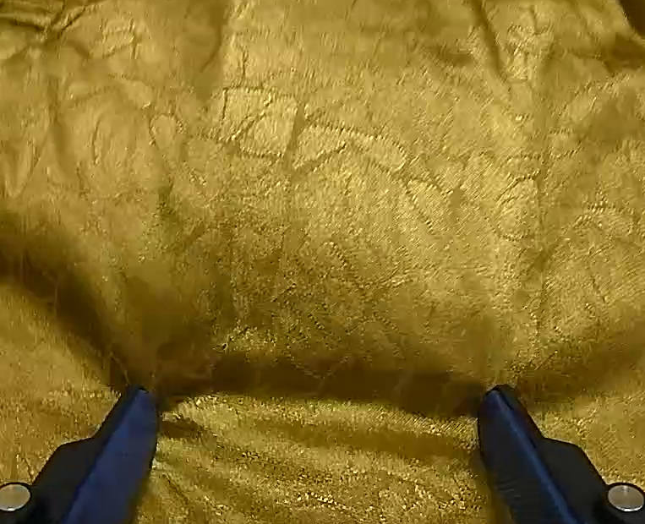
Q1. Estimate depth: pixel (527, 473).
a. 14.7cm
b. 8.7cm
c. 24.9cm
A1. b

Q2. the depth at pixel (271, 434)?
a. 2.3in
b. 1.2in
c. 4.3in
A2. c

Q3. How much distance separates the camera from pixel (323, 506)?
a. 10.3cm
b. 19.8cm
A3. a

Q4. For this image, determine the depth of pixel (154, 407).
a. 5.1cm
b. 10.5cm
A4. b

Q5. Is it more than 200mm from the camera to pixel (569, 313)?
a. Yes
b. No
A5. b

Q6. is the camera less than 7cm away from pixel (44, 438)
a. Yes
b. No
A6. b

